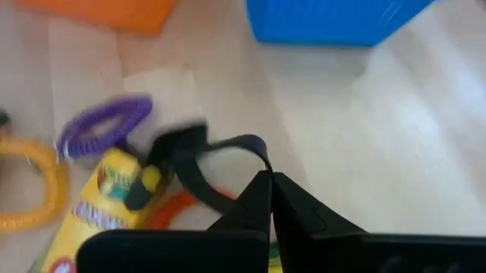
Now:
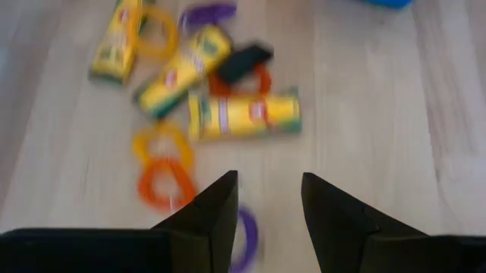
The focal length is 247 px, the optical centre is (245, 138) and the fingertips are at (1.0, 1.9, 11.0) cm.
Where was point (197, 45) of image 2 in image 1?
[99, 190]
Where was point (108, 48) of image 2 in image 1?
out of view
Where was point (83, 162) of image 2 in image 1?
out of view
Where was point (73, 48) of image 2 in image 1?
out of view
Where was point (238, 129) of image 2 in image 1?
out of view
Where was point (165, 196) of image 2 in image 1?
out of view
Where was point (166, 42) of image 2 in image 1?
[48, 188]
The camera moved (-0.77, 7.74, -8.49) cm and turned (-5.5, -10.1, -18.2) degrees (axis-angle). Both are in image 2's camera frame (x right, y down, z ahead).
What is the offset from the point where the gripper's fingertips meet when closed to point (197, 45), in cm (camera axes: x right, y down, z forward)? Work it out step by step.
Match in image 1: (99, 190)
Lens distortion: small
With the camera's turn undone = (99, 190) rotated by (5.5, 10.1, 18.2) degrees = (149, 126)
Parallax in y = 126 − 45 = 81 px
Pixels from centre = 126 − 138 = -12 px
Depth = (focal length × move down − pixels from centre × move ahead) / parallax = (247 × 7.74 − (-12) × (-8.49)) / 81 = (1911.78 − 101.88) / 81 = 1809.9 / 81 = 22.3 cm
Right of the camera = (x − centre x) × depth / focal length = (197 − 245) × 22.3 / 247 = -4.3 cm
Down from the camera = (y − centre y) × depth / focal length = (45 − 138) × 22.3 / 247 = -8.4 cm
Offset = (right, down, depth) − fingertips = (-4.3, -8.4, 22.3) − (1.0, 1.9, 11.0) = (-5.3, -10.3, 11.3) cm
Between the fingers? no
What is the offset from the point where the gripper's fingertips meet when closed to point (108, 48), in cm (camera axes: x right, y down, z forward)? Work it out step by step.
Match in image 1: out of view, so can't triangulate
Estimated depth ≈ 23.4 cm
Right of the camera ≈ -13.1 cm
Down from the camera ≈ -8.7 cm
Offset = (right, down, depth) − fingertips = (-13.1, -8.7, 23.4) − (1.0, 1.9, 11.0) = (-14.1, -10.6, 12.4) cm
Between the fingers? no
